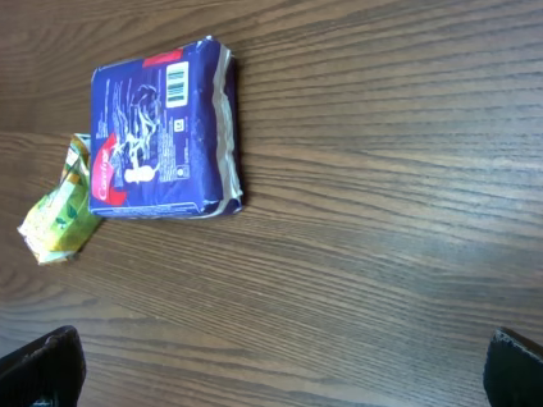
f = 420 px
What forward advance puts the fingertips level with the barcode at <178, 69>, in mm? 242
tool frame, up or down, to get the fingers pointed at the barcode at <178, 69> up
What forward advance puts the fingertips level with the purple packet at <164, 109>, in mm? 232
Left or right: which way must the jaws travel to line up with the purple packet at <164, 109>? left
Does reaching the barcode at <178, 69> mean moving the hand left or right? left
